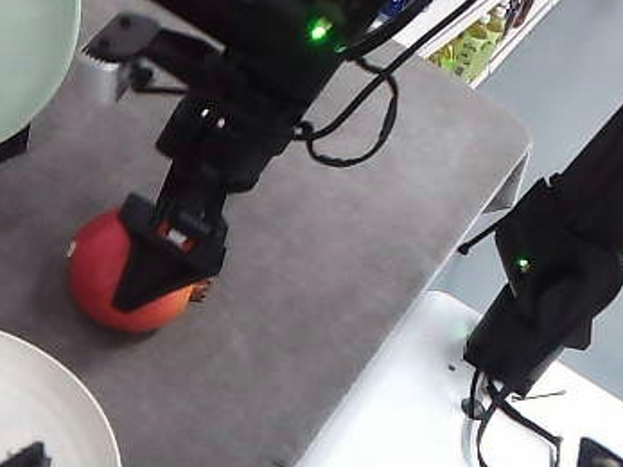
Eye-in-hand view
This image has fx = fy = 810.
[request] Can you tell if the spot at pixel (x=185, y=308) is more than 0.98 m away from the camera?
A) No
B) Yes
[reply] A
